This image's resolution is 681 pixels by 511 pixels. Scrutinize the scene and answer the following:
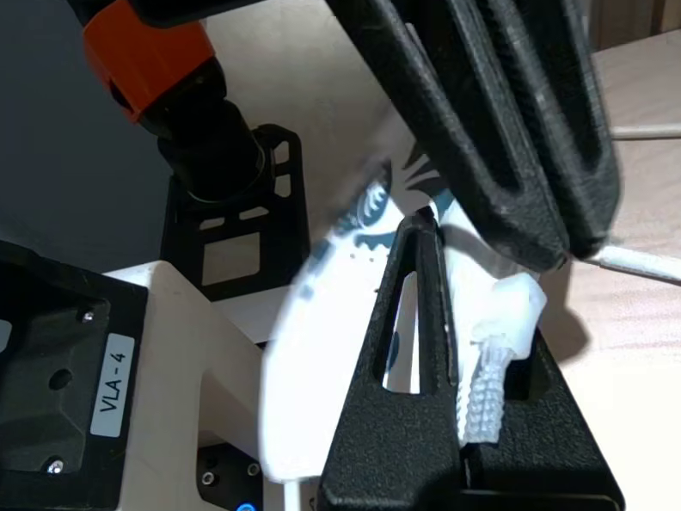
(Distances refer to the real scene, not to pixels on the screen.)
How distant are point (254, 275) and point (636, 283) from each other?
0.35 meters

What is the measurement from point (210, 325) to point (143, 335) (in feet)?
0.22

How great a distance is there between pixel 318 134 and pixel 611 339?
459 mm

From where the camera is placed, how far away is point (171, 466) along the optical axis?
9.46 inches

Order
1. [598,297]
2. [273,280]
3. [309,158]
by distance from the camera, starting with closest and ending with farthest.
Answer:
[598,297]
[273,280]
[309,158]

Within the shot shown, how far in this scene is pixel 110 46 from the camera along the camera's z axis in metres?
0.42

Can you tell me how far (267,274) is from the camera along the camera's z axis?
550 millimetres

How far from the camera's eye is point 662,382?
0.29m

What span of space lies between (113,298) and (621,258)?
0.28m

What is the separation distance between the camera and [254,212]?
0.60 meters

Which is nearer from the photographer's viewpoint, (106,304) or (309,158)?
(106,304)

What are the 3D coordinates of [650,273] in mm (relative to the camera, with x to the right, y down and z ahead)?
(184, 11, 315)

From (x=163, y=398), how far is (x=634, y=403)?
0.775ft

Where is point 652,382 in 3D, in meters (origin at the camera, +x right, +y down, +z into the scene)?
(0.169, 0.069, 0.288)

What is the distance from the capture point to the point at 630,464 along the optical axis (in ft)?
0.89

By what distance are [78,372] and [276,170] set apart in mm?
423

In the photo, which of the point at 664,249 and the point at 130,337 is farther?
the point at 664,249

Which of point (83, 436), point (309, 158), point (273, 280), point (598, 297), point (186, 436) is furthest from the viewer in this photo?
point (309, 158)

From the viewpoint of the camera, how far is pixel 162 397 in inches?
9.68

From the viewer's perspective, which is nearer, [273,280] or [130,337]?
[130,337]

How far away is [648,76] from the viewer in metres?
0.39

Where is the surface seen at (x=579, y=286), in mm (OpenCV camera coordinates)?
(147, 19, 330)

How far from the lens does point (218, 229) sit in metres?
0.60
